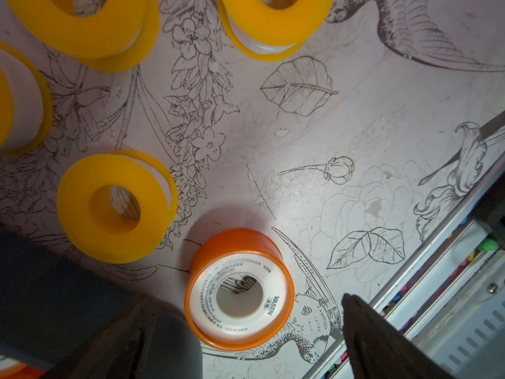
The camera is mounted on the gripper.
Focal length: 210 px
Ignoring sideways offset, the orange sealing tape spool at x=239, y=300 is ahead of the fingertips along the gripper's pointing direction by 42 millimeters.
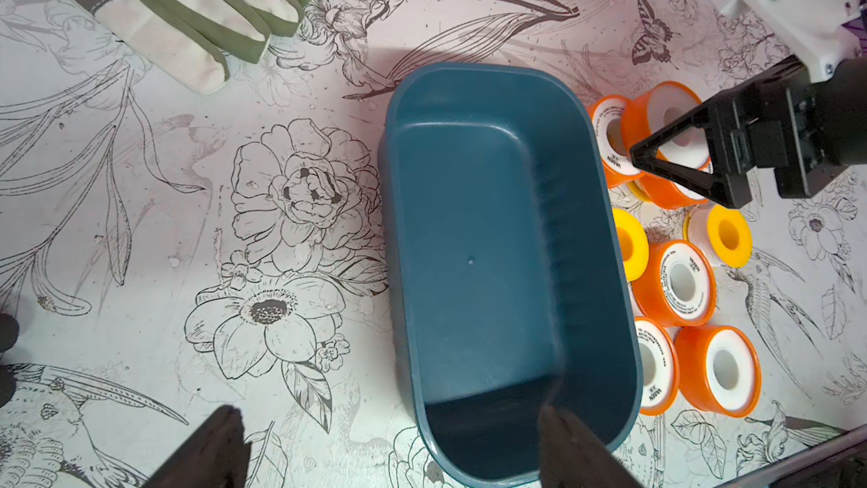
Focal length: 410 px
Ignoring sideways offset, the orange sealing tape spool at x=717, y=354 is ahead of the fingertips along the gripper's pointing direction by 207 millimeters.
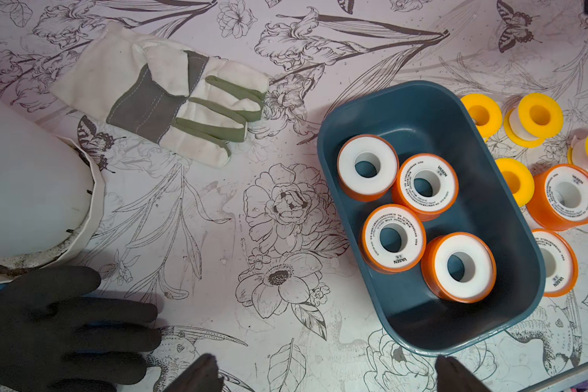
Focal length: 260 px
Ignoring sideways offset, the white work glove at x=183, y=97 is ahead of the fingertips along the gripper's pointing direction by 311 millimeters.
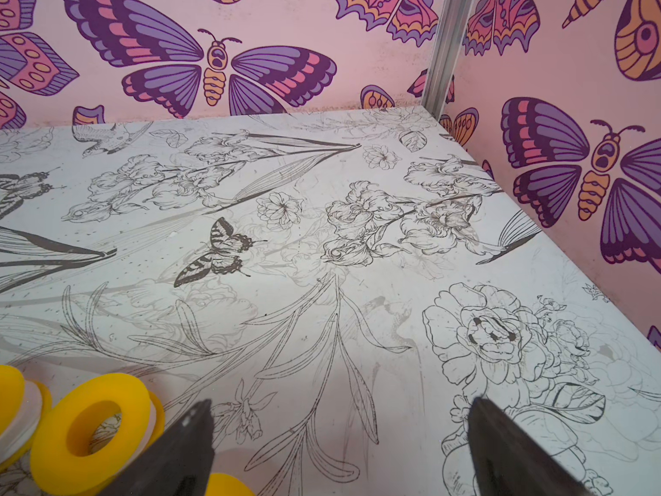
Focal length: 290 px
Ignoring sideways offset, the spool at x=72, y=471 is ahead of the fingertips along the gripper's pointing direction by 26 millimeters.
